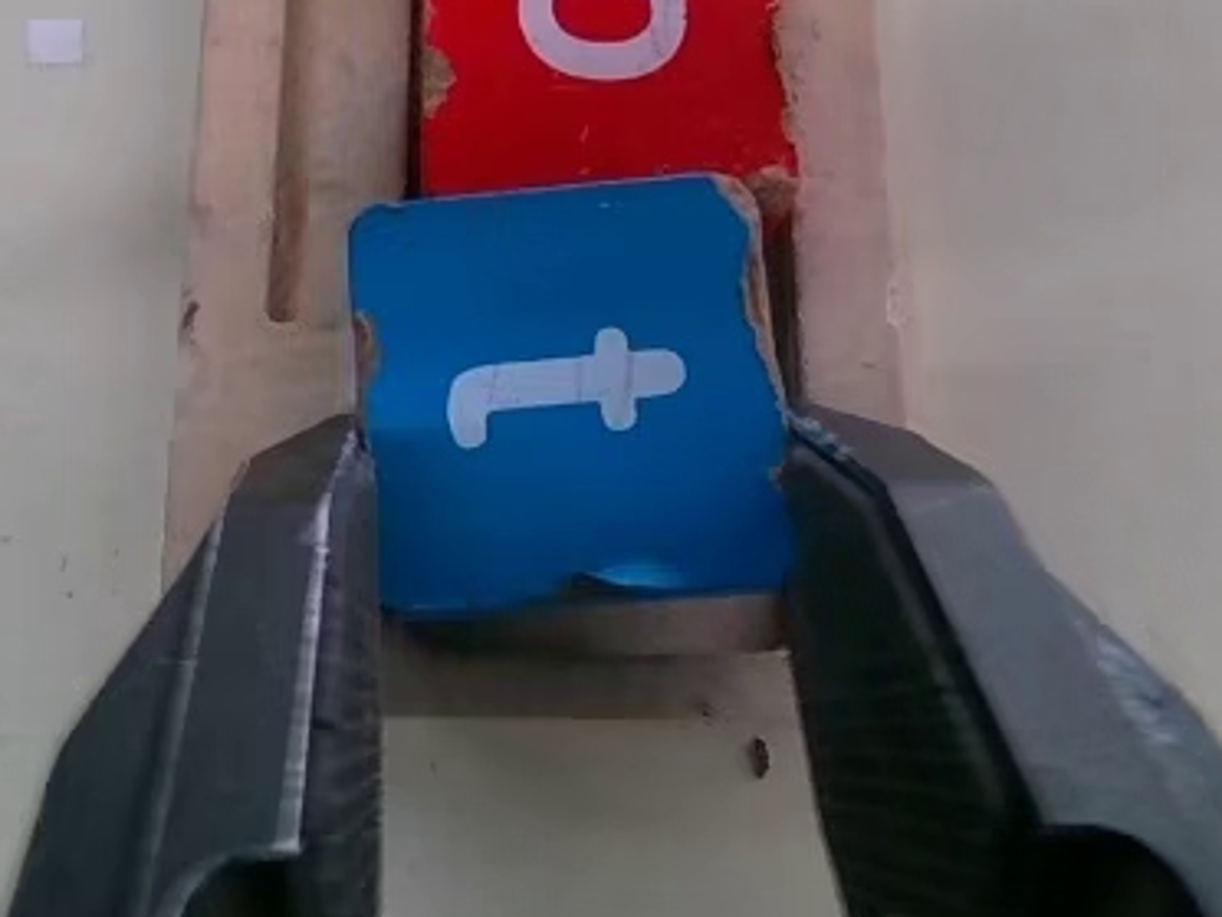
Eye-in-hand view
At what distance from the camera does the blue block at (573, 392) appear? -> 9.6 cm
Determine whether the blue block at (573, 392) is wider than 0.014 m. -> yes
